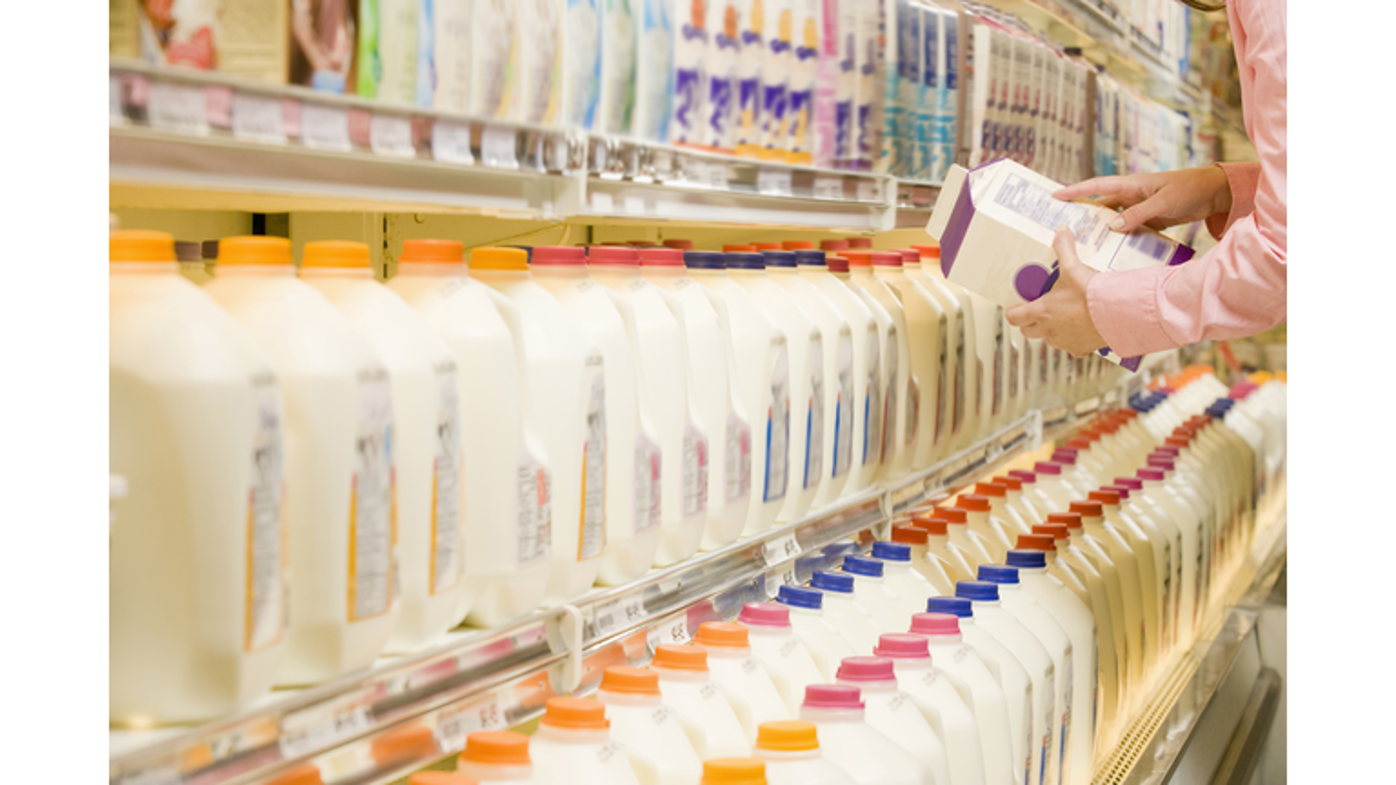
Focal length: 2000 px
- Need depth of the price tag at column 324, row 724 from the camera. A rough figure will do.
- 106 centimeters
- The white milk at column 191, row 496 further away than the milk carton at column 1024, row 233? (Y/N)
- N
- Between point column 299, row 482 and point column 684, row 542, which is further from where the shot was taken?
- Point column 684, row 542
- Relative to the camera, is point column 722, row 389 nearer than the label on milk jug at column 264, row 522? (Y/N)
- N
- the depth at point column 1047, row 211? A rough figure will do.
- 180 centimeters
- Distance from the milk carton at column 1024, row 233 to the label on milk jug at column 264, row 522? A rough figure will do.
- 96 centimeters
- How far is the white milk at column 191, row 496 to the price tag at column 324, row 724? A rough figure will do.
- 15 centimeters
